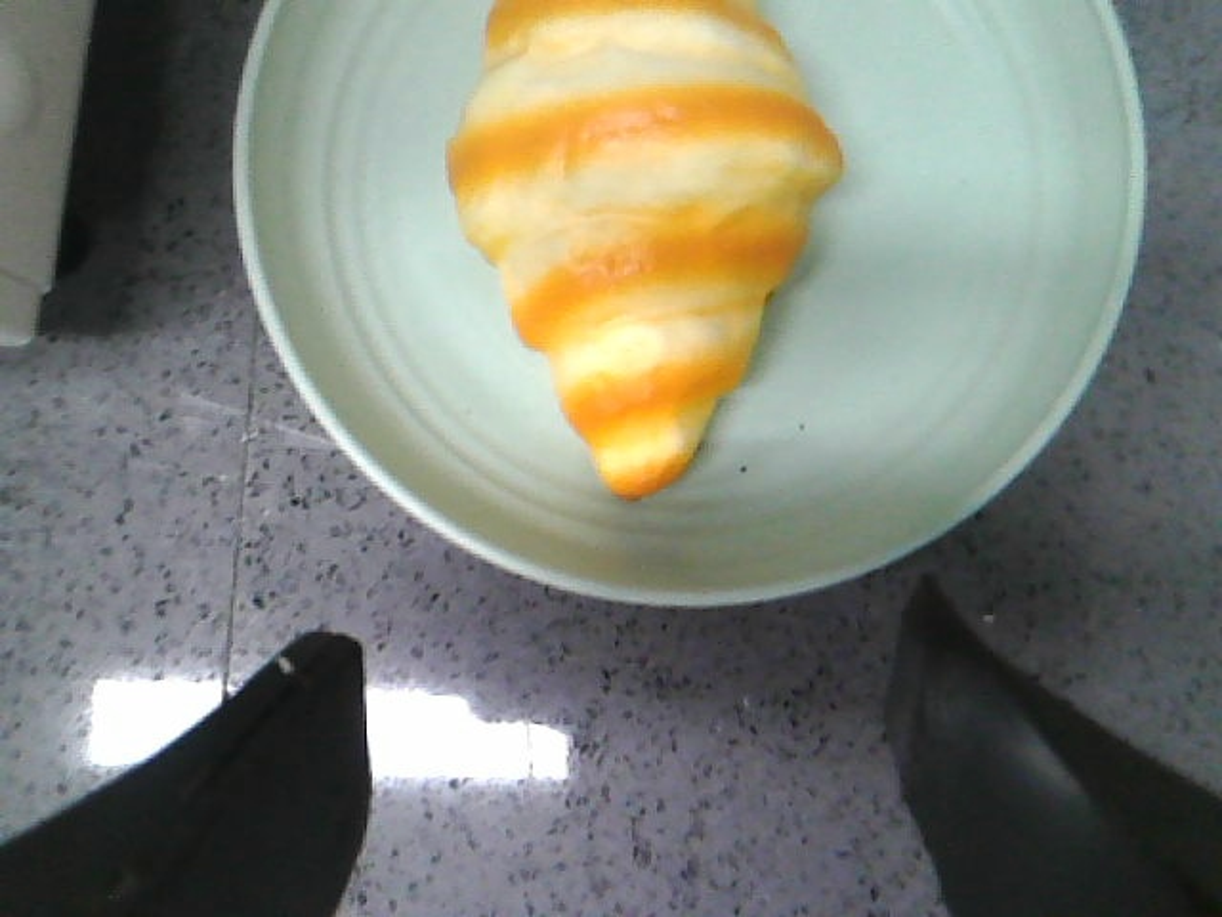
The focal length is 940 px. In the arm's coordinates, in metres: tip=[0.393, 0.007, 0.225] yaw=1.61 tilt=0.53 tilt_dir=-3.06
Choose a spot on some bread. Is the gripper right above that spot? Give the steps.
Bread: pixel (642, 153)
Spot straight below the gripper: (639, 649)
Gap right in the image: about 0.004 m
Gap up in the image: about 0.096 m
Image right, in the arm's axes = (cos(yaw), sin(yaw)) = (cos(1.61), sin(1.61)) = (-0.039, 0.999)
Image up, in the arm's axes = (-sin(yaw), cos(yaw)) = (-0.999, -0.039)
Move = gap right * image right + gap up * image up = 0.004 * (-0.039, 0.999) + 0.096 * (-0.999, -0.039) = (-0.096, 0.000) m
New position = tip + move = (0.393, 0.007) + (-0.096, 0.000) = (0.297, 0.007) m
Length of the move = sqrt((-0.096)^2 + 0.000^2) = 0.096 m
Lined up (within 0.02 m)? 0.096 >= 0.02, so no
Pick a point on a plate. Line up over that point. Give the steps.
Plate: pixel (940, 325)
Spot straight below the gripper: (639, 649)
Gap right in the image: about 0.073 m
Gap up in the image: about 0.072 m
Image right, in the arm's axes = (cos(yaw), sin(yaw)) = (cos(1.61), sin(1.61)) = (-0.039, 0.999)
Image up, in the arm's axes = (-sin(yaw), cos(yaw)) = (-0.999, -0.039)
Move = gap right * image right + gap up * image up = 0.073 * (-0.039, 0.999) + 0.072 * (-0.999, -0.039) = (-0.075, 0.070) m
New position = tip + move = (0.393, 0.007) + (-0.075, 0.070) = (0.318, 0.077) m
Length of the move = sqrt((-0.075)^2 + 0.070^2) = 0.103 m
Lined up to begin with (within 0.02 m)? 0.103 >= 0.02, so no
